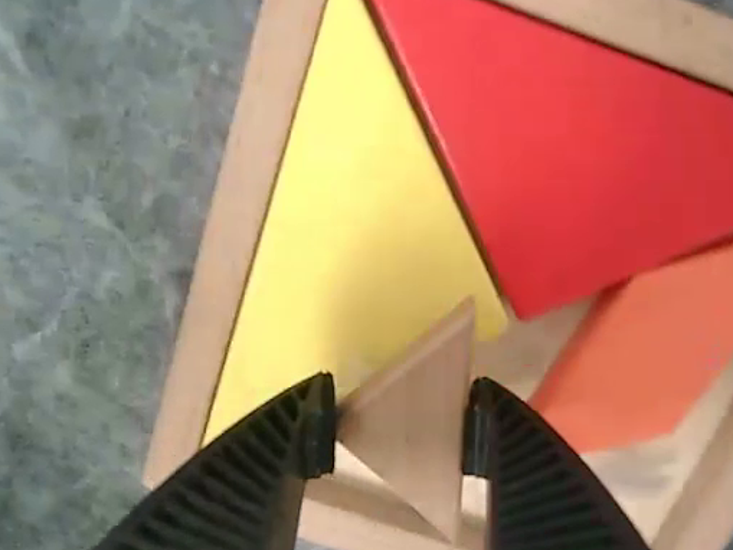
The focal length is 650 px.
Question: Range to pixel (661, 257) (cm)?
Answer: About 12.4 cm.

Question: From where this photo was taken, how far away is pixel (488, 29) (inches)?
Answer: Approximately 4.6 in.

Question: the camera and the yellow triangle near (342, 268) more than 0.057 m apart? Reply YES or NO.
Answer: YES

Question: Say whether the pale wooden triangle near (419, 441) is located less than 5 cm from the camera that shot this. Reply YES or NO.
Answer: NO

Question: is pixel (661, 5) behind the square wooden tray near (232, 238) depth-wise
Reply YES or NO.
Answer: NO

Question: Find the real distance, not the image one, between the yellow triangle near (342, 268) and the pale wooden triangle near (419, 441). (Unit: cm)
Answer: ~3.8 cm

